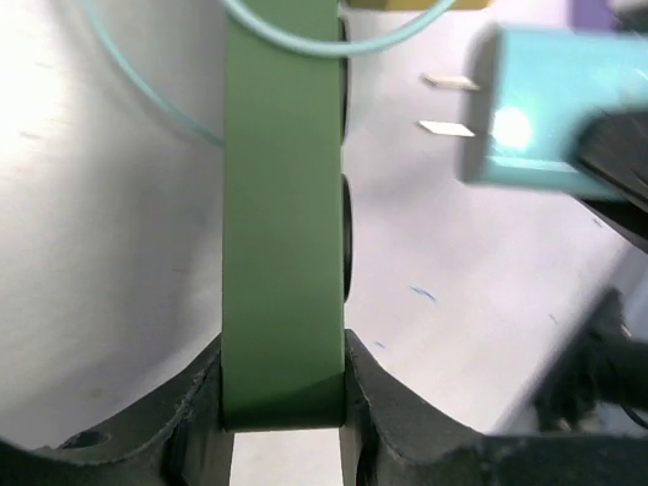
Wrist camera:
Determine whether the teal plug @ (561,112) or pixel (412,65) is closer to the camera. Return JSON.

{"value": "teal plug @ (561,112)"}

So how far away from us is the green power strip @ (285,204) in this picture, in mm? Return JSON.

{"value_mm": 111}

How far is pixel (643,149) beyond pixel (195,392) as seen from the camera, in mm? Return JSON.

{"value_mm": 23}

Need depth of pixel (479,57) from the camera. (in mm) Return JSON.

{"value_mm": 134}

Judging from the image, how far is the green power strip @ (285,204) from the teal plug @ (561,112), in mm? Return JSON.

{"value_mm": 74}

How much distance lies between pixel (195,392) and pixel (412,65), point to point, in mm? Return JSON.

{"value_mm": 218}

